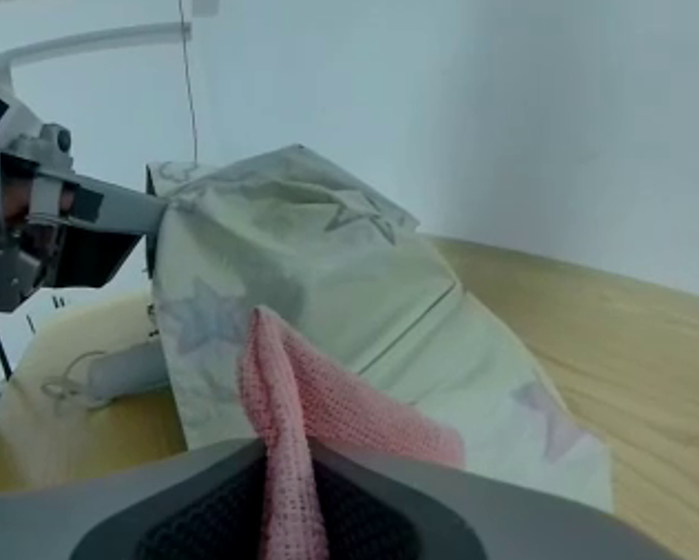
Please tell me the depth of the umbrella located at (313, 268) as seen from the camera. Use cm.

~18.6 cm

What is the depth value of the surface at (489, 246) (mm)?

~485 mm

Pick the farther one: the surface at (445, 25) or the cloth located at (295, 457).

the surface at (445, 25)

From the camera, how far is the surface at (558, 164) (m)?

~0.365 m

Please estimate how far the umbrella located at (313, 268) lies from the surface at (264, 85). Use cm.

~89.8 cm

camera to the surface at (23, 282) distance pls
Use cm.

~16.8 cm

